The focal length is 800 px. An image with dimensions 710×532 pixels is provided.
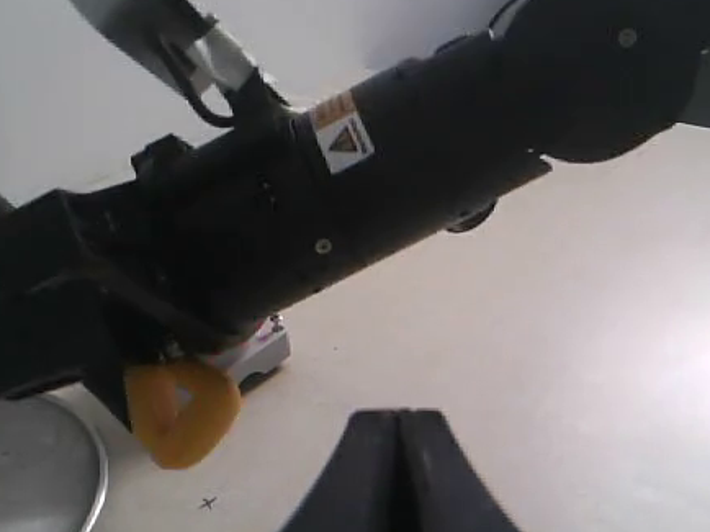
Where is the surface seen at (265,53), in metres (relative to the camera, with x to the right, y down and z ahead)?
(-0.105, -0.251, 0.953)

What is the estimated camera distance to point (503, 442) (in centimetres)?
46.2

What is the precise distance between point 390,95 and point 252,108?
46 millimetres

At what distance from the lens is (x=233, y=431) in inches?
18.81

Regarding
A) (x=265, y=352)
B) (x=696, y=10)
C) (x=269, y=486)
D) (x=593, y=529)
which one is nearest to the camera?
(x=696, y=10)

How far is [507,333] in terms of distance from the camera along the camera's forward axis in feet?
1.835

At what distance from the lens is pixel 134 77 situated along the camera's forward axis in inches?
31.65

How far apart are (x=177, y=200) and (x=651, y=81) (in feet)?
0.515

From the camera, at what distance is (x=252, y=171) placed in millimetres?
264

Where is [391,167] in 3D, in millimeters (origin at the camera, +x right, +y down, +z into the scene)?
(12, -32, 260)

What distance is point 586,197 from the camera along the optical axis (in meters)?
0.753

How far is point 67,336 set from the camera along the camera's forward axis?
0.260 meters

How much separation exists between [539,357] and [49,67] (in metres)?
0.493

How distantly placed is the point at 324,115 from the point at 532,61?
6.9cm

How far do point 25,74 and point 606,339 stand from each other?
20.72 inches

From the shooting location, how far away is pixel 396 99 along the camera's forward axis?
0.261 meters

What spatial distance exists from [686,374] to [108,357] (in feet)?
1.269

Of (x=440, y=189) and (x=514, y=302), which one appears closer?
(x=440, y=189)

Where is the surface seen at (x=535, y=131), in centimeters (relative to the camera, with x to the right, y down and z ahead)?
(5.9, -4.4, 25.9)

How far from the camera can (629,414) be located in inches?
18.90

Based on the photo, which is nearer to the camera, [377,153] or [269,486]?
[377,153]

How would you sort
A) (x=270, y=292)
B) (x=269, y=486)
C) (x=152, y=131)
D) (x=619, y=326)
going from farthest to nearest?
(x=152, y=131)
(x=619, y=326)
(x=269, y=486)
(x=270, y=292)
